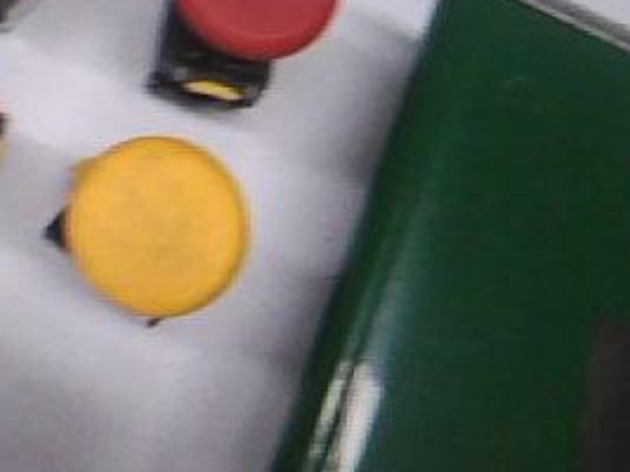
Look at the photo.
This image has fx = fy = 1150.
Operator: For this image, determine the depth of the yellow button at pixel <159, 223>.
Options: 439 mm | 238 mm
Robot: 238 mm
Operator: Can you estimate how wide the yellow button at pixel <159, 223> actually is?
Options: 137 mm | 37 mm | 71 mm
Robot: 37 mm
